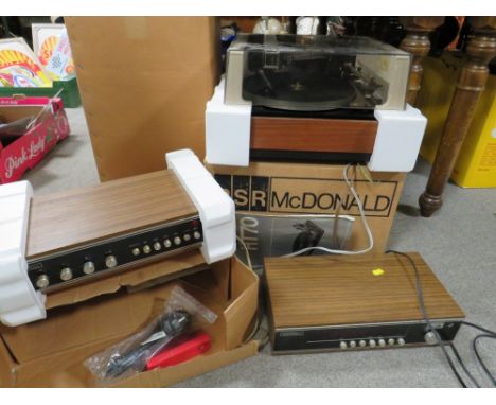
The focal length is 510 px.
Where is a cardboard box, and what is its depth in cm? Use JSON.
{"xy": [312, 196], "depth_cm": 118.5}
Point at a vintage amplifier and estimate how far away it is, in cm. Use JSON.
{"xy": [355, 304], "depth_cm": 105.2}
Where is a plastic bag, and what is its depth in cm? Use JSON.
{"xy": [149, 338], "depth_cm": 104.0}
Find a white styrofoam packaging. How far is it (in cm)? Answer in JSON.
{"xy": [207, 205], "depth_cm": 98.0}
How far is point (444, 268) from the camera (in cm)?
129.6
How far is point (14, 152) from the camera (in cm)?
160.0
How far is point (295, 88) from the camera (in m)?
1.146
